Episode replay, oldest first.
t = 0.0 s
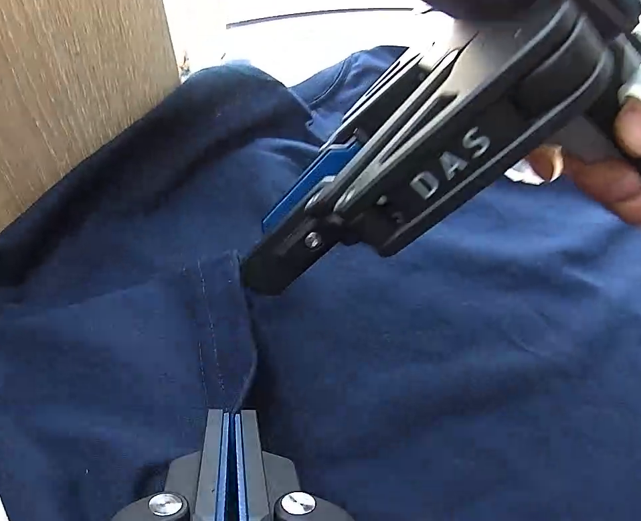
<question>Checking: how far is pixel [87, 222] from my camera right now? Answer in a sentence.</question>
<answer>It's roughly 18.0 cm from the lens.</answer>
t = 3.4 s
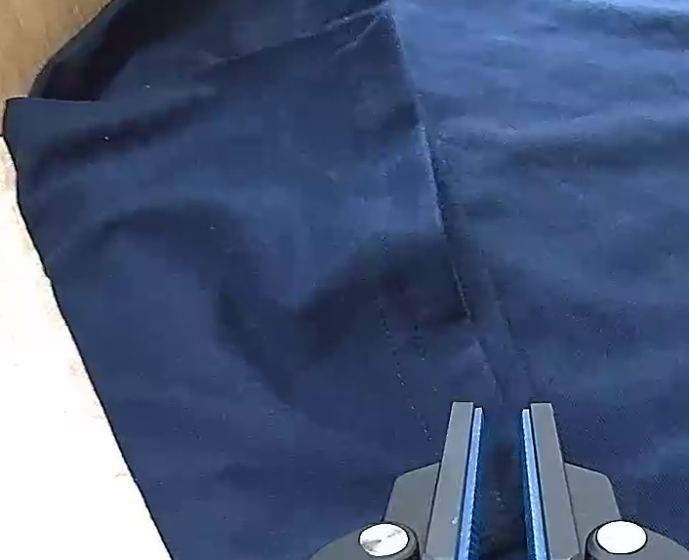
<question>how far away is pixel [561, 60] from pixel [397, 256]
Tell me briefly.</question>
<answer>Roughly 9.4 cm.</answer>
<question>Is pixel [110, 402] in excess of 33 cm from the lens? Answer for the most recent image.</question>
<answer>No</answer>
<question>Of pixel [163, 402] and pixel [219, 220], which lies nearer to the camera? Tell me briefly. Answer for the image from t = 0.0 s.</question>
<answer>Pixel [163, 402].</answer>
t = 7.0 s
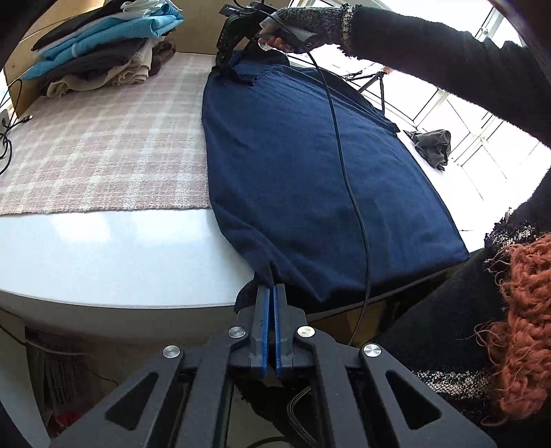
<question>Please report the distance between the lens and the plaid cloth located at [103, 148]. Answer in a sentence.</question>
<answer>Its depth is about 15.3 cm.</answer>
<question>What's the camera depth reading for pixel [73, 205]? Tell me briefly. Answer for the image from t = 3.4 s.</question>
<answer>Around 18.9 cm.</answer>
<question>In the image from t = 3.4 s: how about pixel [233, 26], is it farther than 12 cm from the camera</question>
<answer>Yes</answer>
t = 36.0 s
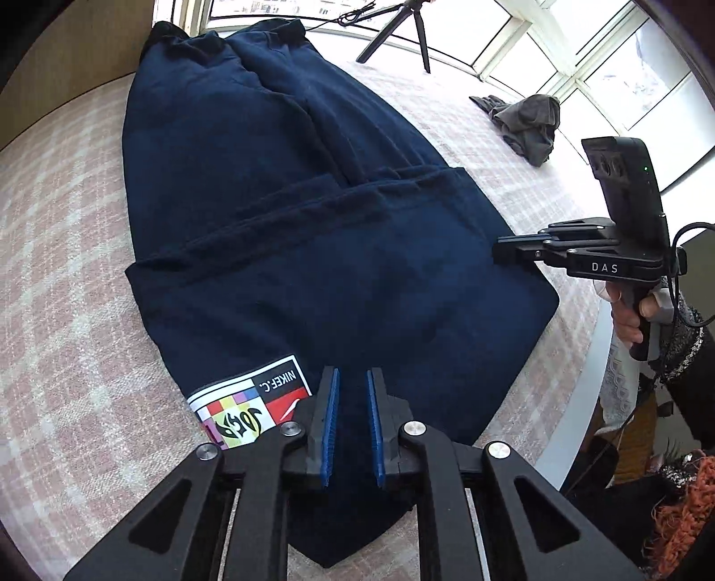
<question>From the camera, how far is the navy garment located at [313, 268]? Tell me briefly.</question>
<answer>Estimated at 14.8 cm.</answer>
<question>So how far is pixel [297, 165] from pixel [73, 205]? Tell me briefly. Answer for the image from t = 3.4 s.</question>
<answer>Looks like 7.9 cm.</answer>
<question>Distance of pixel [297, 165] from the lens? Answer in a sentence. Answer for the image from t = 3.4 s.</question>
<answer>Pixel [297, 165] sits about 18.1 cm away.</answer>
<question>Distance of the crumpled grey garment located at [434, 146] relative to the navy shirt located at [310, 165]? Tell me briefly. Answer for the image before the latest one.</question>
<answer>Close to 61.5 cm.</answer>
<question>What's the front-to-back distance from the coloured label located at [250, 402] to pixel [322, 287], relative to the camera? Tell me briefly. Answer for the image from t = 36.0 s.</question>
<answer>About 3.5 cm.</answer>
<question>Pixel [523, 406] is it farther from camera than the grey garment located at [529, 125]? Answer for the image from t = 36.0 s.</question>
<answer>No</answer>
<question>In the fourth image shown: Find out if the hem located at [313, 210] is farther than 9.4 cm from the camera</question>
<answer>Yes</answer>
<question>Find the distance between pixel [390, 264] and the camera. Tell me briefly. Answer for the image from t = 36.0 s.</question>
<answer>About 16.6 cm from the camera.</answer>
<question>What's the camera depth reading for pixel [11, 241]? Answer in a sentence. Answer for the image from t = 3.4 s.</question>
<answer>Pixel [11, 241] sits about 19.2 cm away.</answer>
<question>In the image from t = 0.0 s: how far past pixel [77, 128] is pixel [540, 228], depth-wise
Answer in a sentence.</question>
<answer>The gap is 3.8 cm.</answer>
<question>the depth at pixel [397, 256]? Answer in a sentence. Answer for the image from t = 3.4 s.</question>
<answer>I'd say 15.4 cm.</answer>
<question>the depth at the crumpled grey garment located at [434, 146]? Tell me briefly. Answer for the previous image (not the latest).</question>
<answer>About 52.4 cm.</answer>
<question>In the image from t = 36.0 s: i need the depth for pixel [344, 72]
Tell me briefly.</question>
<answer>Estimated at 26.5 cm.</answer>
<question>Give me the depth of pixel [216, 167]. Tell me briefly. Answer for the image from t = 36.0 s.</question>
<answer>Maybe 14.4 cm.</answer>
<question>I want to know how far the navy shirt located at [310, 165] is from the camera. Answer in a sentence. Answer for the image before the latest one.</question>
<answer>The depth is 24.1 cm.</answer>
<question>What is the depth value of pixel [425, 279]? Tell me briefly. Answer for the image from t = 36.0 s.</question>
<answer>Estimated at 17.3 cm.</answer>
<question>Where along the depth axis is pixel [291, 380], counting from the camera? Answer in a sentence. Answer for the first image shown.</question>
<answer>The camera is 14.6 cm from pixel [291, 380].</answer>
